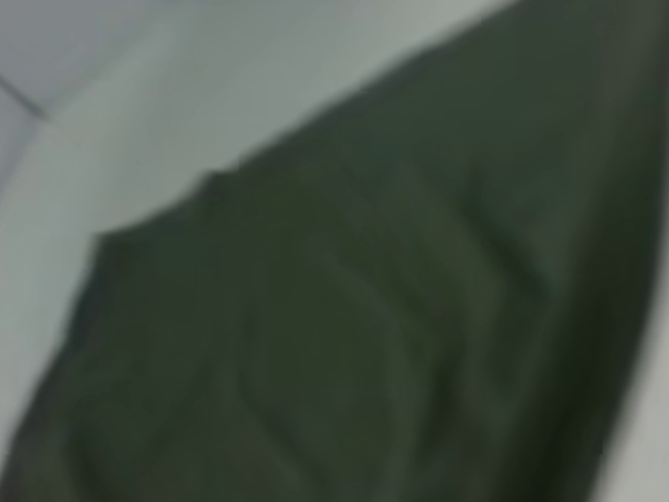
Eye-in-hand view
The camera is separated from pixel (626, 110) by 49.6 cm.
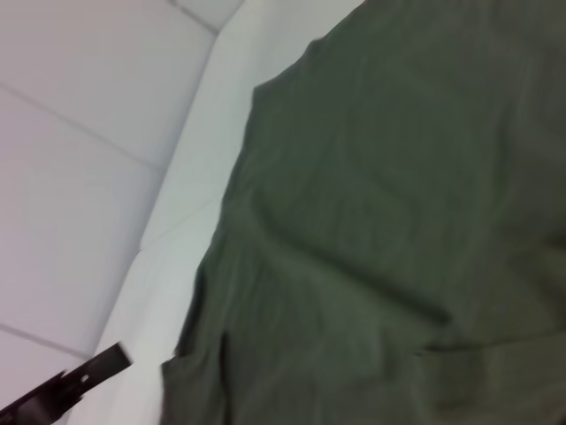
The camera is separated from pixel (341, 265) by 38.8 cm.
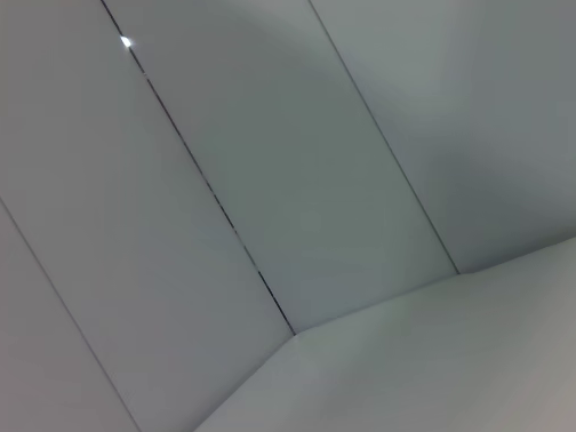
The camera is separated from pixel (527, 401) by 63.5 cm.
